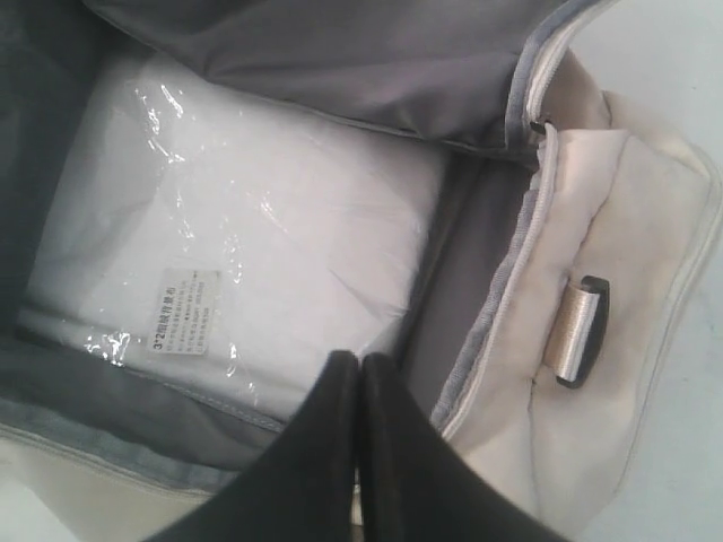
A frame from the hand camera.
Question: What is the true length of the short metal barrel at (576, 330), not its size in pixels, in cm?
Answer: 4.7 cm

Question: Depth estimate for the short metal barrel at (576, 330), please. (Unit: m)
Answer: 0.232 m

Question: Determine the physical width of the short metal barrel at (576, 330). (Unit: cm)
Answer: 2.4 cm

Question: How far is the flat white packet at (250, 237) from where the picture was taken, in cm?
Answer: 32.4 cm

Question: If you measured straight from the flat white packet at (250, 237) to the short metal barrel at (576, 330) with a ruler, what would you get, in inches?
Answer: 7.2 in

